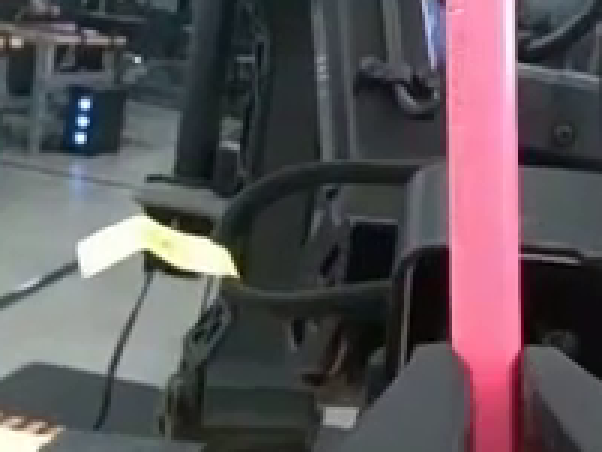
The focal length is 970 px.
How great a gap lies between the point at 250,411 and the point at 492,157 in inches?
17.94

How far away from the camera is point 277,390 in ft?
1.779

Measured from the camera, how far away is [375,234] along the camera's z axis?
0.311m

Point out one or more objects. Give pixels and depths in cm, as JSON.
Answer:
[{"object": "pencil", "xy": [483, 130], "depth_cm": 10.5}]

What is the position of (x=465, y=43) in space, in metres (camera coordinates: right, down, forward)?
(0.018, -0.020, 0.106)

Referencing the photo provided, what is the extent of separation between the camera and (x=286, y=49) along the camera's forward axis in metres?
0.498

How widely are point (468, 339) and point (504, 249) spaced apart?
1.1cm

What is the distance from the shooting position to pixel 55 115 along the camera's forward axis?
17.315ft

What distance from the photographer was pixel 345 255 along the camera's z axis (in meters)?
0.312

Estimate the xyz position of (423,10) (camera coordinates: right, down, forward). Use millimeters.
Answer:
(52, -91, 405)

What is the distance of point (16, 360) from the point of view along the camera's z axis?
3232 millimetres

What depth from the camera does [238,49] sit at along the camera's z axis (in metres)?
1.054

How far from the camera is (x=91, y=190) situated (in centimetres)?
521.5
